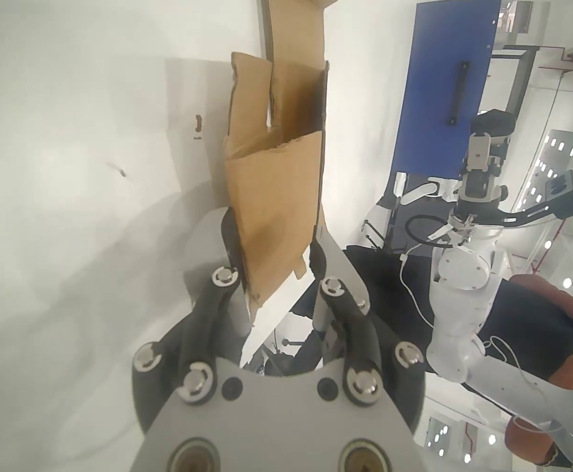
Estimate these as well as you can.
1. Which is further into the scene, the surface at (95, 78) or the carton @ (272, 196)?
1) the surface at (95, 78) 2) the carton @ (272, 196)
2) the carton @ (272, 196)
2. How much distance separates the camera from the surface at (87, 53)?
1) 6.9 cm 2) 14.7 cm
1) 6.9 cm
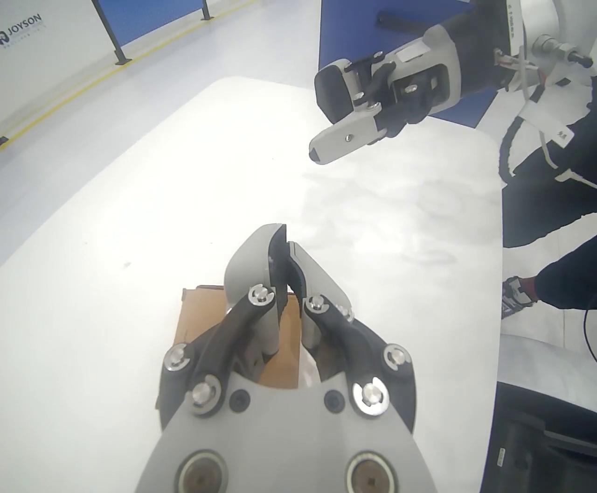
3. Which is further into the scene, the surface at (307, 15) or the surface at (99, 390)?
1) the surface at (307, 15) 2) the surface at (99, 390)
1) the surface at (307, 15)
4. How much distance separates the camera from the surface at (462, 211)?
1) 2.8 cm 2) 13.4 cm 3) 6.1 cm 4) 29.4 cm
4) 29.4 cm
